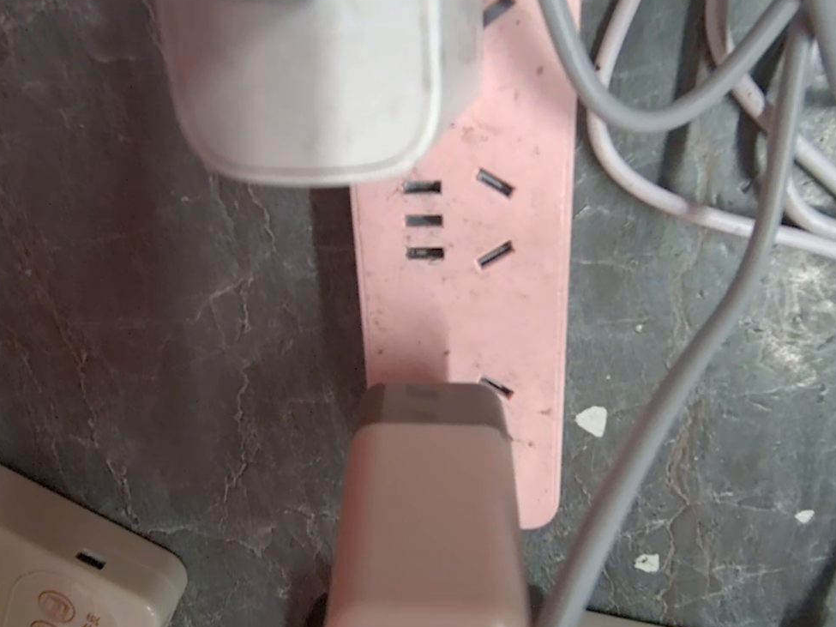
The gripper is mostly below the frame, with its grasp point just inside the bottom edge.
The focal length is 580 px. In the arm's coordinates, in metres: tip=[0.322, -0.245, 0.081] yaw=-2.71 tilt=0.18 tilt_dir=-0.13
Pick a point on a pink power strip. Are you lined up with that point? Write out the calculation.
Pink power strip: pixel (460, 233)
Where the gripper would land: (423, 619)
Offset right in the image ≈ 0.001 m
Offset up in the image ≈ 0.050 m
Image right, in the arm's axes = (cos(yaw), sin(yaw)) = (cos(-2.71), sin(-2.71)) = (-0.908, -0.418)
Image up, in the arm's axes = (-sin(yaw), cos(yaw)) = (0.418, -0.908)
Move = offset right · image right + offset up · image up = 0.001 · (-0.908, -0.418) + 0.050 · (0.418, -0.908) = (0.020, -0.046) m
Goal = tip + move = (0.322, -0.245) + (0.020, -0.046) = (0.342, -0.291) m
Distance to move = √(0.020² + (-0.046)²) = 0.050 m
Lined up (within 0.02 m)? 0.050 ≥ 0.02, so no
